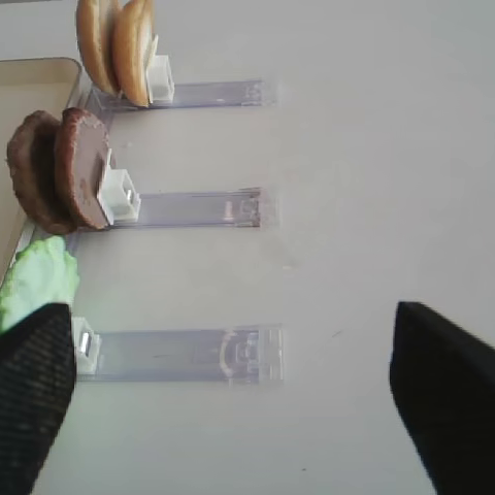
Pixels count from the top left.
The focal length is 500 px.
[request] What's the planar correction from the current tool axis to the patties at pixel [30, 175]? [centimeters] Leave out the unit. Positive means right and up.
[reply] (-13.8, -2.5)
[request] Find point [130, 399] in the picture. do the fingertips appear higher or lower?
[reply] higher
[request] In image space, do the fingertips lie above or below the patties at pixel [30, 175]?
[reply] below
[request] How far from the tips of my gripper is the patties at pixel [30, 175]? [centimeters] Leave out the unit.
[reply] 27.3
